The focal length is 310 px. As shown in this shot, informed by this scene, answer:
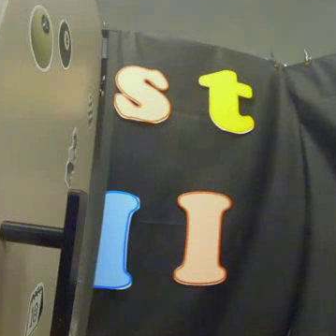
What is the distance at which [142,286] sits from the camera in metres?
0.618

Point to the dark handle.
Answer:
(64, 283)

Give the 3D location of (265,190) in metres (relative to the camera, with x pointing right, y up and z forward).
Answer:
(0.258, -0.053, 0.779)

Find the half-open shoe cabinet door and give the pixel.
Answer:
(3, 189)

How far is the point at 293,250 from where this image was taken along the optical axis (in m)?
0.782

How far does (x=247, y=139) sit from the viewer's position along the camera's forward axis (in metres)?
0.798

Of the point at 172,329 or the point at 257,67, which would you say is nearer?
the point at 172,329

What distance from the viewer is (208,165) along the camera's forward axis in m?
0.735

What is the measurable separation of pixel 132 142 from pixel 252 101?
397mm

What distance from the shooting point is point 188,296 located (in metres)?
0.649

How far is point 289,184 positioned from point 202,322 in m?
0.468

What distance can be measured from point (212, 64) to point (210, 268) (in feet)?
1.996

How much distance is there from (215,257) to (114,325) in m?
0.295

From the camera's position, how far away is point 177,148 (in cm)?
71.7

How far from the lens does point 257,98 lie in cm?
84.5

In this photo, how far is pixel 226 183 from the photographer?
74.4 centimetres

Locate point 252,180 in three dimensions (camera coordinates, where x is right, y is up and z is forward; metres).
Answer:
(0.219, -0.026, 0.775)
